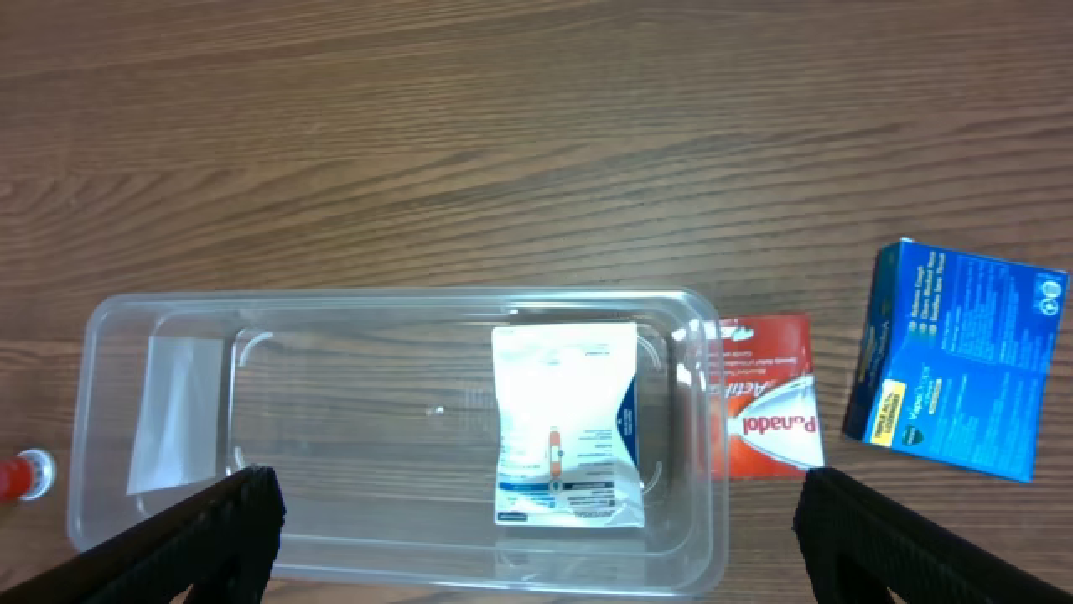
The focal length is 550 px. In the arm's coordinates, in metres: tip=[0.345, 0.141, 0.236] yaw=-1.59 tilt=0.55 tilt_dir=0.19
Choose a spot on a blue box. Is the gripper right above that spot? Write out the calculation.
Blue box: at (963, 307)
Spot straight below the gripper: (580, 403)
Offset right in the picture ~ 0.199 m
Offset up in the picture ~ 0.052 m
Picture right, in the arm's axes = (cos(yaw), sin(yaw)) = (cos(-1.59), sin(-1.59)) = (-0.019, -1.000)
Picture up, in the arm's axes = (-sin(yaw), cos(yaw)) = (1.000, -0.019)
Move = offset right * picture right + offset up * picture up = 0.199 * (-0.019, -1.000) + 0.052 * (1.000, -0.019) = (0.048, -0.200) m
Target = tip + move = (0.345, 0.141) + (0.048, -0.200) = (0.393, -0.059) m
Length of the move = sqrt(0.048**2 + (-0.200)**2) = 0.206 m
Lined up (within 0.02 m)? 0.206 >= 0.02, so no
